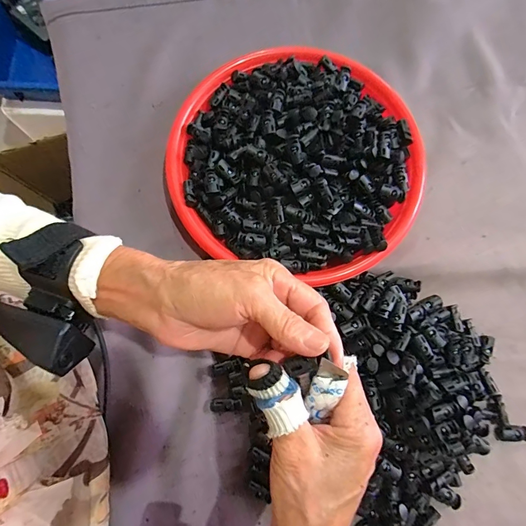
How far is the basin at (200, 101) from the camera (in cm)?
36.2
